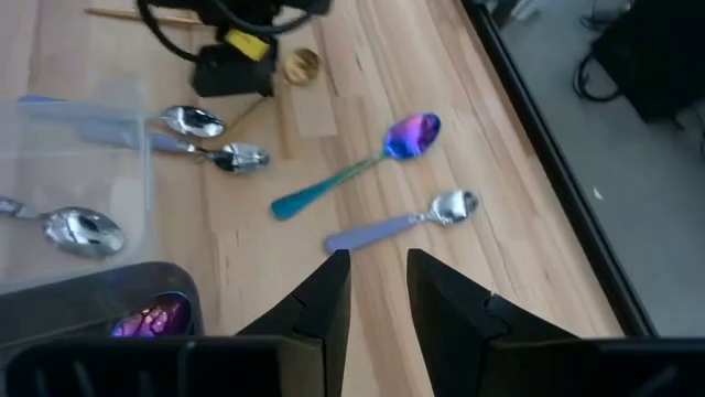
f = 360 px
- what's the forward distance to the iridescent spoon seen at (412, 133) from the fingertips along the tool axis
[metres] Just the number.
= 0.27
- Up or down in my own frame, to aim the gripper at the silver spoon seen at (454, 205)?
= down
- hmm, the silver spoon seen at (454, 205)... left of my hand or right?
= right
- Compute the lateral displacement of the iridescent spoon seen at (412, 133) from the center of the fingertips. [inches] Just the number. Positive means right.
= 2
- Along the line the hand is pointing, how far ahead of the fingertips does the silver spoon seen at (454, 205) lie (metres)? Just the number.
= 0.24
